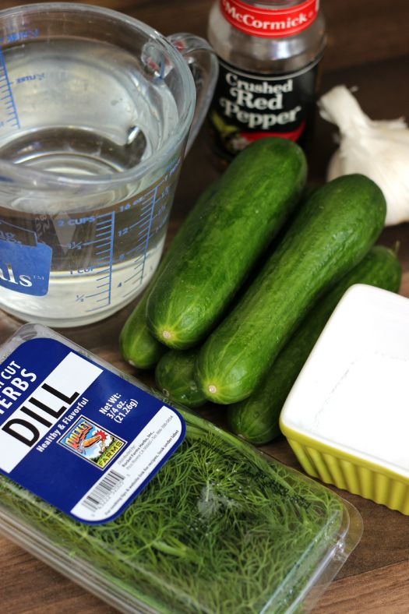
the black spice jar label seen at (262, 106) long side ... 5.5cm
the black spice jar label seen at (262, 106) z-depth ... 66.0cm
